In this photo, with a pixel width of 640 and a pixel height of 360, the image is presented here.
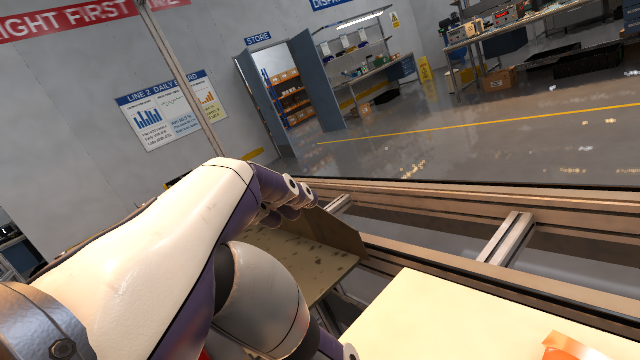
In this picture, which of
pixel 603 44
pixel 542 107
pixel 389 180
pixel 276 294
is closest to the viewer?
pixel 276 294

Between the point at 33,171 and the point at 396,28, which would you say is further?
the point at 396,28

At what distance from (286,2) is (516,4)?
433.5cm

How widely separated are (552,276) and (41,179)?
566.5cm

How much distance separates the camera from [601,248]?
2.062 ft

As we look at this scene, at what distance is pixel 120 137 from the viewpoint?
4.655 meters

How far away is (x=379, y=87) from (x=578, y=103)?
5.332 meters

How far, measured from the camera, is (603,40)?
4.607 m

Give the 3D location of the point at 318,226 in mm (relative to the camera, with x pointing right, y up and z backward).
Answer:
(-3, -102, -657)

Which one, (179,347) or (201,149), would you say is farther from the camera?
(201,149)

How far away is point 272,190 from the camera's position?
0.162 metres

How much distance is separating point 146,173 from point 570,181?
532.8 centimetres

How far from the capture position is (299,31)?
6.464m

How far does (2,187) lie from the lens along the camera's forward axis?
392.5 centimetres

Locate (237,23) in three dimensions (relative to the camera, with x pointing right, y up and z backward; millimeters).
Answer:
(-1565, 2969, -5673)

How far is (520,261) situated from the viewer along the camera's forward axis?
4.939 feet

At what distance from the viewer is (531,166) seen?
2.244m

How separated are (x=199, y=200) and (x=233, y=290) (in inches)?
1.25

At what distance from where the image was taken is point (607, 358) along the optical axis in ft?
0.872

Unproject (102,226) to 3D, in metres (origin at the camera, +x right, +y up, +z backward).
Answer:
(-3.313, -0.708, -4.555)

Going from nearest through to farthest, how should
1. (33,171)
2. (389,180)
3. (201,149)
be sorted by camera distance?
(389,180) → (33,171) → (201,149)

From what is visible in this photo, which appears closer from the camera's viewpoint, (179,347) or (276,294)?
(179,347)

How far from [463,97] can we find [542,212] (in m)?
4.902
